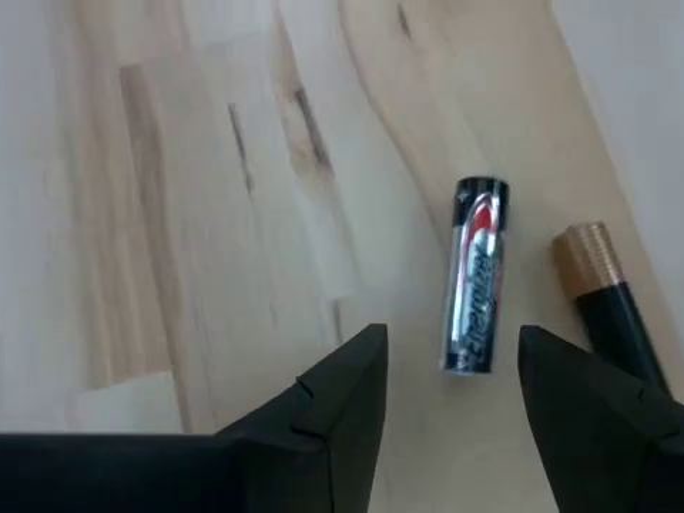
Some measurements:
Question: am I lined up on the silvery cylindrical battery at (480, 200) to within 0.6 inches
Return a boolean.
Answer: False

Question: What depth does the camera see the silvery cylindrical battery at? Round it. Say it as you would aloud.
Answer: Five inches.

